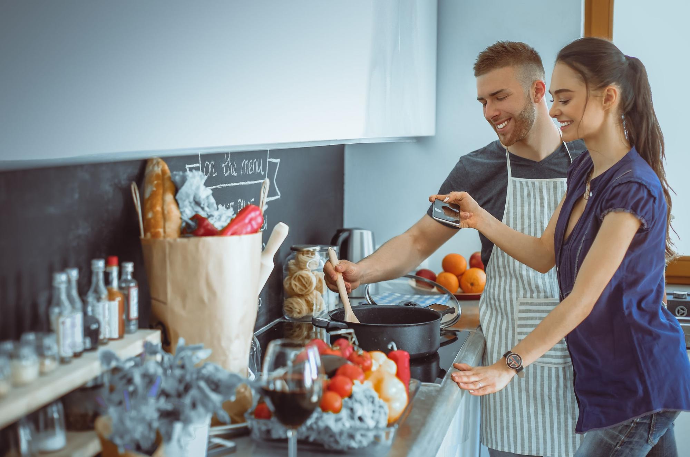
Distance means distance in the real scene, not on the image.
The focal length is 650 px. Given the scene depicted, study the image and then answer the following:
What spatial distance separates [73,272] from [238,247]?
25 cm

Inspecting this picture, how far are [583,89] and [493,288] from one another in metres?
0.68

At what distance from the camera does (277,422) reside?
0.95 metres

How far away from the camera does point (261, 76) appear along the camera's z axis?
99 centimetres

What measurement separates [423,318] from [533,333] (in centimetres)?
29

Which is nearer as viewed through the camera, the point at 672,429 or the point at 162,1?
the point at 162,1

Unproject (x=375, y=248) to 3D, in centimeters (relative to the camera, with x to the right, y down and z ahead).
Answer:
(11, 7, 241)

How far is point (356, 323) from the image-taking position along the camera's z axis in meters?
1.31

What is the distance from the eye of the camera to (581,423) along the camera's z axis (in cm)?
141

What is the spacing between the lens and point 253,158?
1.72 m

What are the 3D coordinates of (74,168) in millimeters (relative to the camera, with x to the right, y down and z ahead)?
(-420, -93, 1004)

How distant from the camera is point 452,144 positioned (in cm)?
262

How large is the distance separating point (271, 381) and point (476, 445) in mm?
1341

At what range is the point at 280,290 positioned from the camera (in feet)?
6.39

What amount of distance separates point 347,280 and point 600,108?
31.1 inches

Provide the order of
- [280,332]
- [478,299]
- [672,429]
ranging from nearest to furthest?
[672,429]
[280,332]
[478,299]

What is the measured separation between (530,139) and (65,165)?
130cm

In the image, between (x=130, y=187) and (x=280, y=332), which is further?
(x=280, y=332)

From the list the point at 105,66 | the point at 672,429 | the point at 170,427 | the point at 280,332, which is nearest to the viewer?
the point at 105,66

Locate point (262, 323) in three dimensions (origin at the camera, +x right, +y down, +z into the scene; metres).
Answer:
(-0.23, 0.26, 1.77)

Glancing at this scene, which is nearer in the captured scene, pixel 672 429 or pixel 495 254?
pixel 672 429

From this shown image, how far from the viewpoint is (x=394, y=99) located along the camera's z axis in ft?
5.87

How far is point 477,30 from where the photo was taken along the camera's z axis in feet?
8.32
